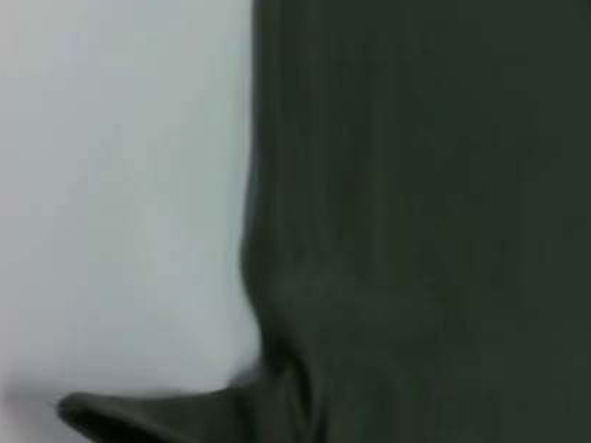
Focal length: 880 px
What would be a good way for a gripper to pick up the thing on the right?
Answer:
Gently pinch a fold or loose edge.
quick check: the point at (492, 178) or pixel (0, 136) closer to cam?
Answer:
Pixel (0, 136).
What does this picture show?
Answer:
A blurry close-up of what looks like dark green fabric with folds near the bottom, against a pale, plain surface.
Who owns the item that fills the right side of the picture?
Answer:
The photo can't tell.
